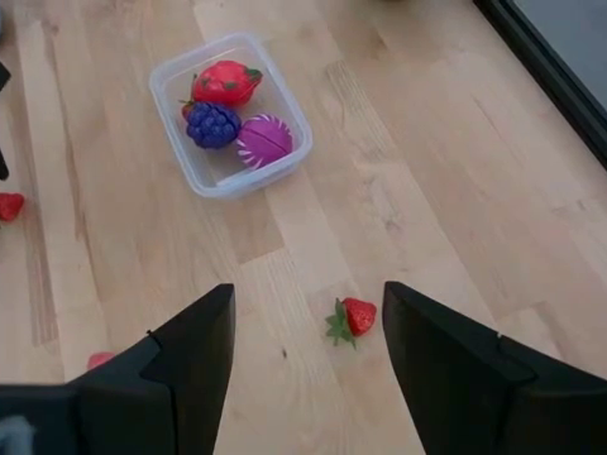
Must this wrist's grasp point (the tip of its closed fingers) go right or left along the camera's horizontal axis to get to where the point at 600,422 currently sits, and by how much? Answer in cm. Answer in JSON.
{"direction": "right", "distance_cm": 3.1}

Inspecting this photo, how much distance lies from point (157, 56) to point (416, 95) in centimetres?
30.9

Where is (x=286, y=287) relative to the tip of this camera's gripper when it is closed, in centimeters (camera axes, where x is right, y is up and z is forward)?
(-1.8, -3.6, 26.5)

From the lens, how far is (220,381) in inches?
3.35

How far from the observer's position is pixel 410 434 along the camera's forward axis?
1.070 feet

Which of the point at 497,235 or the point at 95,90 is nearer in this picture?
the point at 497,235

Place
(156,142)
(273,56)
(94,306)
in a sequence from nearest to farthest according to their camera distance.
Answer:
(94,306) → (156,142) → (273,56)

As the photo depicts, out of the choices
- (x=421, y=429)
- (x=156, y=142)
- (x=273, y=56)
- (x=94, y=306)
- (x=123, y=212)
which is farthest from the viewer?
(x=273, y=56)

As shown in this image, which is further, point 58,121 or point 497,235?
point 58,121

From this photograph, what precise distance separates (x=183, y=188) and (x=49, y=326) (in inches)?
7.38

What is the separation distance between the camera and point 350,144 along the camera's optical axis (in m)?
0.42

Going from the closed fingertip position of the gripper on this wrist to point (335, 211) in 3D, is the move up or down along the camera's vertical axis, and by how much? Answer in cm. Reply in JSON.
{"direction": "up", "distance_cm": 3.5}

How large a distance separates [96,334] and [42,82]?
335mm

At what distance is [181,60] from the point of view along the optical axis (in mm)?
432

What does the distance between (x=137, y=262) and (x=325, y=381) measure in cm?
21.1

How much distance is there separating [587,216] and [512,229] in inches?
2.53

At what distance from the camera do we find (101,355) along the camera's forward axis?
1.182 feet

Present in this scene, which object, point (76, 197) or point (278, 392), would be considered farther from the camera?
point (76, 197)

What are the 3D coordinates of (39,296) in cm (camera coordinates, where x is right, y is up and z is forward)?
(-26.4, -6.9, 38.6)

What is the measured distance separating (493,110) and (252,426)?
0.38 meters

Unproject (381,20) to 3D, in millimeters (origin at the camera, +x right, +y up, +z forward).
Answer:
(88, 238, 480)

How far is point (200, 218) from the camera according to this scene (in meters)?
0.41

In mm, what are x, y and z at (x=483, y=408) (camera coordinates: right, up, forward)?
(28, -29, 66)

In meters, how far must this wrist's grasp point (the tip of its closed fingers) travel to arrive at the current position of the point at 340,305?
0.26

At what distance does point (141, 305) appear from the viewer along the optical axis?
377mm

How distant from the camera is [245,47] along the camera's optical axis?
0.46m

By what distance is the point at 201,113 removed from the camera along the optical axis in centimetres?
39.6
